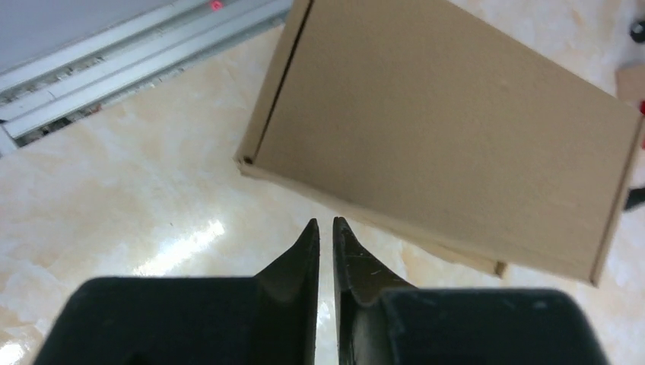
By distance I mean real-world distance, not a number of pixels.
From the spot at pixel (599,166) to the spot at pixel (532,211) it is 4 cm.
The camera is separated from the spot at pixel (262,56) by 22 cm.
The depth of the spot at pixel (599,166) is 16 cm.
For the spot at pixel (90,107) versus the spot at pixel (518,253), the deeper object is the spot at pixel (90,107).
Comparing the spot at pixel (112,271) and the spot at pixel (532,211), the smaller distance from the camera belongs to the spot at pixel (532,211).
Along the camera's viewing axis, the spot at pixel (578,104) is 15 cm out.
